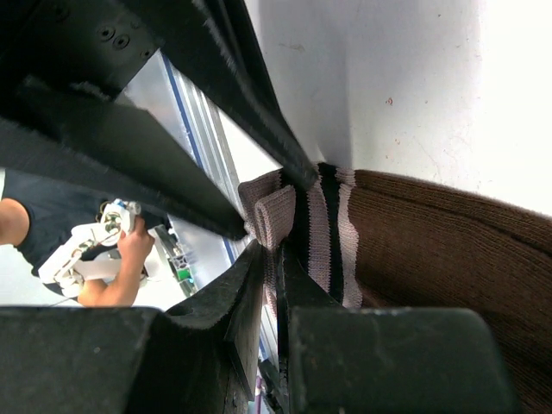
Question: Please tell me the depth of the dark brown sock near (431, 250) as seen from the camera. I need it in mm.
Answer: Around 98 mm

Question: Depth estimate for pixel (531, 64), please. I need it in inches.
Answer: Around 2.5 in

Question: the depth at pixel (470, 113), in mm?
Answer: Around 78 mm

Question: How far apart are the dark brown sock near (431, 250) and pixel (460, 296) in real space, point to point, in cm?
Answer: Around 1.4 cm

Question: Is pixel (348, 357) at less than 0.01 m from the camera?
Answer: No

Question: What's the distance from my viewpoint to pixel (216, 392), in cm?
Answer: Around 6.1 cm

